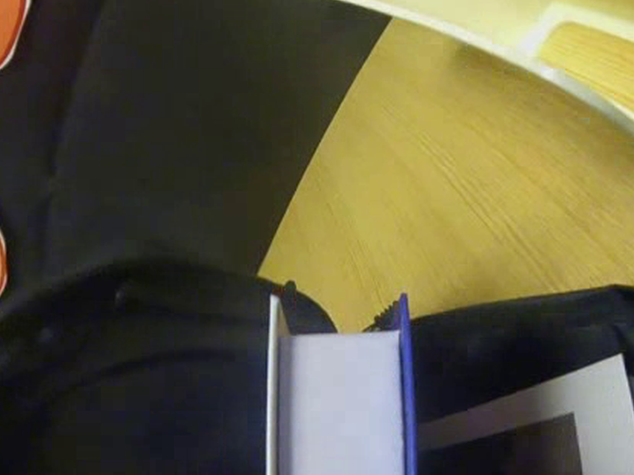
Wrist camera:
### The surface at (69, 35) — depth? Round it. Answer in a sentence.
From where the picture was taken, the surface at (69, 35) is about 42 centimeters away.

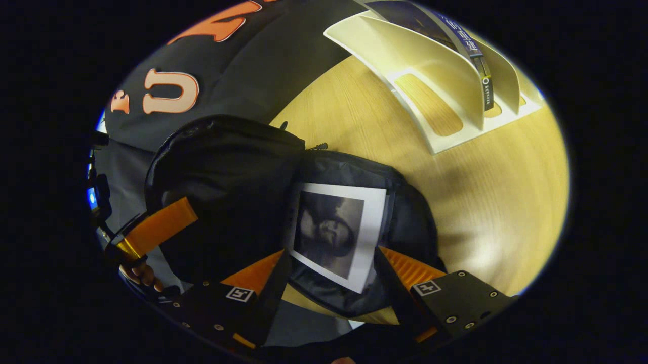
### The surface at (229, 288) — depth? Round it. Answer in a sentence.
From where the picture was taken, the surface at (229, 288) is about 7 centimeters away.

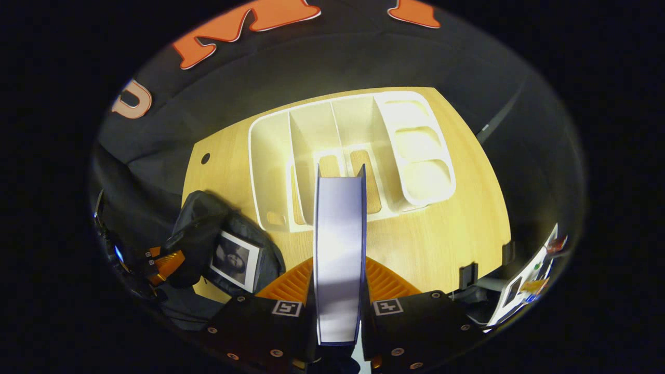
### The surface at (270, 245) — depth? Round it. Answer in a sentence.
From where the picture was taken, the surface at (270, 245) is about 37 centimeters away.

